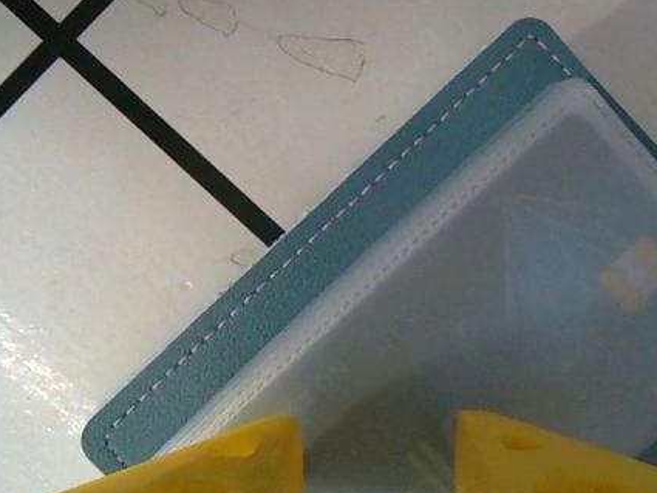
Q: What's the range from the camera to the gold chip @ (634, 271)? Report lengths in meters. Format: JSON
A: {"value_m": 0.097}
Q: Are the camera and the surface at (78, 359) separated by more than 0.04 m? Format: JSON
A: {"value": true}
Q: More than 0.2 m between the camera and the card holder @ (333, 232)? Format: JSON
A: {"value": false}
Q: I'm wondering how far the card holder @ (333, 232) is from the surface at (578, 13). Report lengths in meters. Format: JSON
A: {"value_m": 0.059}
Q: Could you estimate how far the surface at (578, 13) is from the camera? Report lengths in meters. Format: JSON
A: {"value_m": 0.105}
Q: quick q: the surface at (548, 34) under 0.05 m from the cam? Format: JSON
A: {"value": false}
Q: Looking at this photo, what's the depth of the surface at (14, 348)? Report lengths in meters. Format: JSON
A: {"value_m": 0.106}
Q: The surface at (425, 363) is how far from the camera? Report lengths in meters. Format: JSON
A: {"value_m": 0.098}
